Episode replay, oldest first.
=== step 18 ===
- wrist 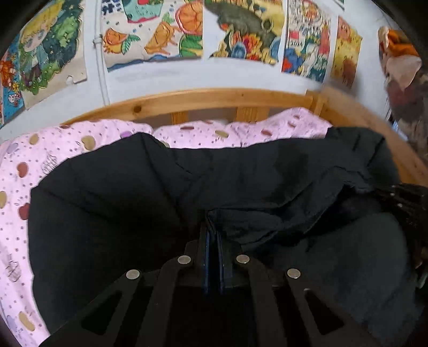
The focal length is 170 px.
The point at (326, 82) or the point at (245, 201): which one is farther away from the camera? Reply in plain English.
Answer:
The point at (326, 82).
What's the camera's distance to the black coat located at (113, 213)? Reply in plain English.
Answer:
Around 119 millimeters.
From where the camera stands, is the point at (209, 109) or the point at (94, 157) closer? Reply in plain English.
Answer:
It looks like the point at (94, 157) is nearer.
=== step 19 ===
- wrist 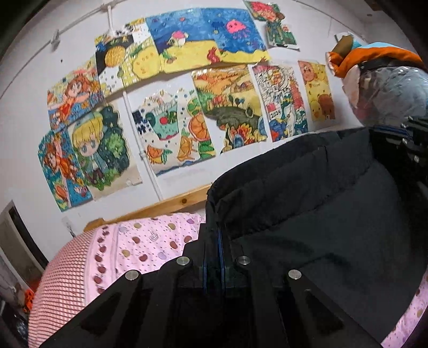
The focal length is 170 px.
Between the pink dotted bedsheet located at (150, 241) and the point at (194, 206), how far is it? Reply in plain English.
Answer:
roughly 338 millimeters
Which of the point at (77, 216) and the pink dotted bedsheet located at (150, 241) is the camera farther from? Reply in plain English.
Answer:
I think the point at (77, 216).
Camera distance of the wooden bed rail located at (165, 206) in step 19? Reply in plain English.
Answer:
About 616 millimeters from the camera.
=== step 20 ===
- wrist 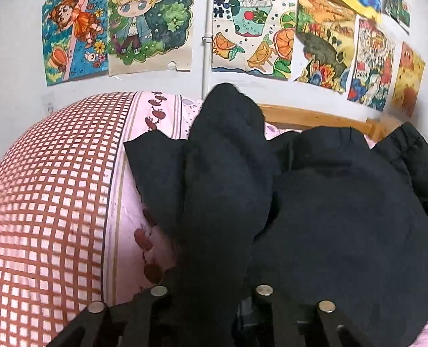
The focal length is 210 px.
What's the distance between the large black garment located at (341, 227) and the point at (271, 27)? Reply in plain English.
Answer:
Straight line: 608 millimeters.
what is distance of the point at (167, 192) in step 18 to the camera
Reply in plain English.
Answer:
137 millimeters or so.
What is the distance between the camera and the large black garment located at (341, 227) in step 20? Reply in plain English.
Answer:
Somewhere near 112 millimeters.
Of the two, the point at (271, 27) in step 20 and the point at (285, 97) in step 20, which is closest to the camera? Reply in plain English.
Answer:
The point at (271, 27) in step 20 is in front.
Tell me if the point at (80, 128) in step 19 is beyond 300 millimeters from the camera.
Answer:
Yes
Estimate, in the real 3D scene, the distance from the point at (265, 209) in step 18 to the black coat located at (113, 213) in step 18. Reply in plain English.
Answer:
Somewhere around 132 millimeters.
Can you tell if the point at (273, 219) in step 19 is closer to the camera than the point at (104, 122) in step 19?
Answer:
Yes
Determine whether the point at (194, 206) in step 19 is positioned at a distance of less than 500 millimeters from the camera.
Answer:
No
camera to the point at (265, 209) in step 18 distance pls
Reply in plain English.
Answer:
139 millimeters or so.
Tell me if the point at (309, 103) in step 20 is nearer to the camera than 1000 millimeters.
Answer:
Yes
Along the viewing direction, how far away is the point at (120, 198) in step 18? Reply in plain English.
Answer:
Approximately 122 millimeters.
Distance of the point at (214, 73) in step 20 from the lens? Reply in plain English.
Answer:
562 millimeters.
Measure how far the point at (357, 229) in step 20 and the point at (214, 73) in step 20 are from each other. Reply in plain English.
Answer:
Estimated: 570 millimeters.
